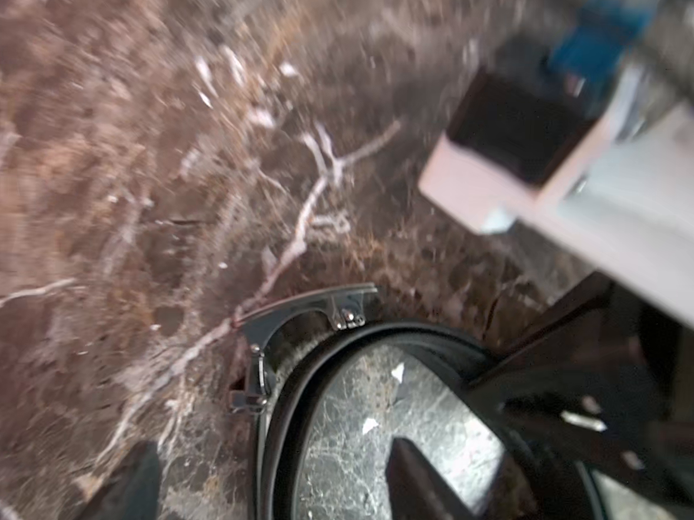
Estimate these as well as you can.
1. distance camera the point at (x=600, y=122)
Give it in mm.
Somewhere near 112 mm.
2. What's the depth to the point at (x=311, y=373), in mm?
174 mm from the camera.
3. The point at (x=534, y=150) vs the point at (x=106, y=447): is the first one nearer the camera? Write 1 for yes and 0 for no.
1
